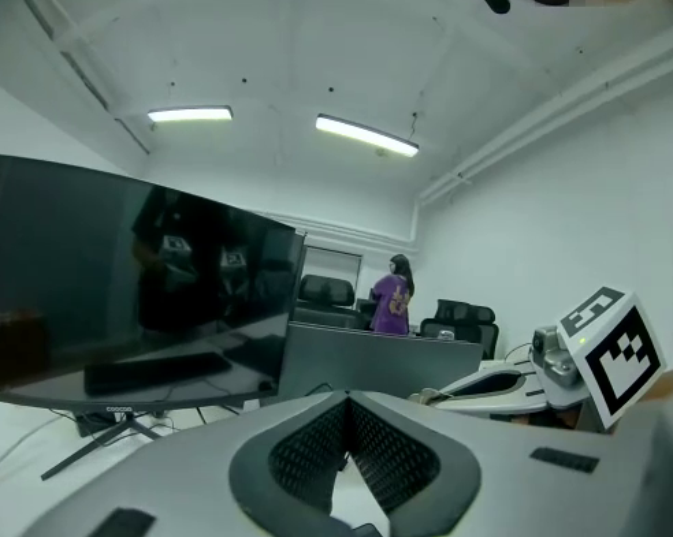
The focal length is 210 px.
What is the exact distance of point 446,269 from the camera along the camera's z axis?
2.92 meters

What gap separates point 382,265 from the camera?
12.395 ft

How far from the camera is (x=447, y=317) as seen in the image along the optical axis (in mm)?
1322

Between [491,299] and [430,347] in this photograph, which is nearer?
[430,347]

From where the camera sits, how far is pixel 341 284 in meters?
1.25

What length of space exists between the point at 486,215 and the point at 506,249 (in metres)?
0.60

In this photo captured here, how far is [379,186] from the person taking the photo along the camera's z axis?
3612 mm

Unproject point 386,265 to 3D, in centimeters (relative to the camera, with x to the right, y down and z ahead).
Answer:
(92.6, -5.8, 378.3)

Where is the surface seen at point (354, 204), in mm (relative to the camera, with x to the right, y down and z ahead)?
(319, -1135, 3579)

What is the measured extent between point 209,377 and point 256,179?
3698 mm

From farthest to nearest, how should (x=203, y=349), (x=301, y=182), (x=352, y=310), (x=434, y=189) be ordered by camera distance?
(x=301, y=182) > (x=434, y=189) > (x=352, y=310) > (x=203, y=349)

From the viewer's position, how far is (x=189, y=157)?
3.20 m

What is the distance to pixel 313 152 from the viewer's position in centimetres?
326.8

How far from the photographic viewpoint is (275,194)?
3409 millimetres

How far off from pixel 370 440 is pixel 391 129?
3294 millimetres

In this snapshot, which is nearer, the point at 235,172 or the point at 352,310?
the point at 352,310

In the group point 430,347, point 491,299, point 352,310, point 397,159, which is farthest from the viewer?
point 397,159

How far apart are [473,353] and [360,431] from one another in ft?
2.12

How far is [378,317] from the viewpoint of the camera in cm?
203.1

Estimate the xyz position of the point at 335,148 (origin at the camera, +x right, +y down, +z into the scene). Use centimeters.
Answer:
(-1.8, -194.2, 312.8)

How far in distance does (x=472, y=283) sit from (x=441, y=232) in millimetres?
1188

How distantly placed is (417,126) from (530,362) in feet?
10.40

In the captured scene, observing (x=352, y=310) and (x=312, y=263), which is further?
(x=312, y=263)
